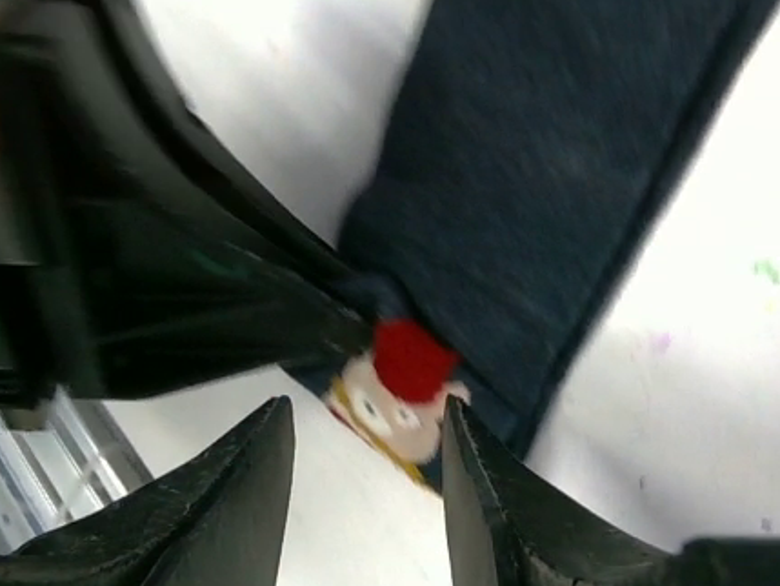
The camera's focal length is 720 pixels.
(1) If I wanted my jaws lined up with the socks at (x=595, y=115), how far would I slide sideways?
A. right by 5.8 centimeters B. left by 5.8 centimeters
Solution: A
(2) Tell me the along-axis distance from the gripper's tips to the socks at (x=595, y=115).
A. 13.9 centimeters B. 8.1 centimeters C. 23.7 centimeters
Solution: B
